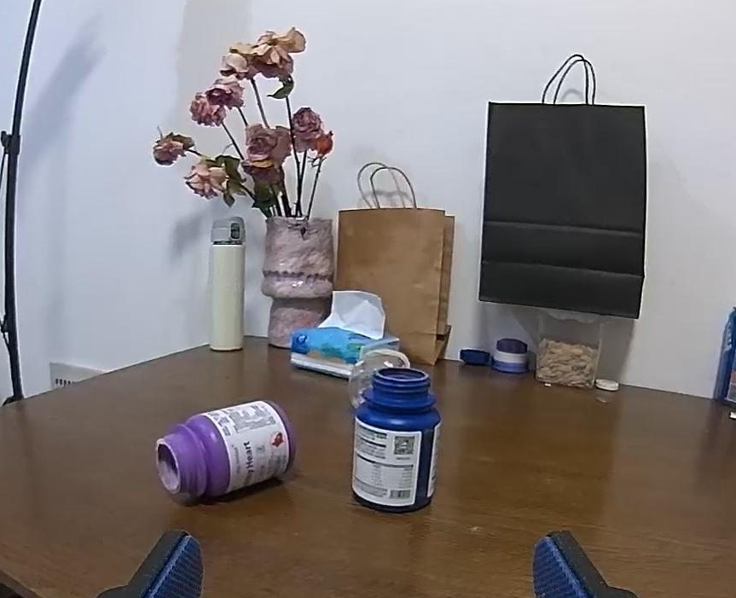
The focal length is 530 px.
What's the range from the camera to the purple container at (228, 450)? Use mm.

353

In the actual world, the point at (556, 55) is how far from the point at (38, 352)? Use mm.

1605

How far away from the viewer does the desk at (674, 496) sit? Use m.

0.387

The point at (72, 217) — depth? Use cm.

131.4

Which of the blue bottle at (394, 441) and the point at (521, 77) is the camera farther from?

point at (521, 77)

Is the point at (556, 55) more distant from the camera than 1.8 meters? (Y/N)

N

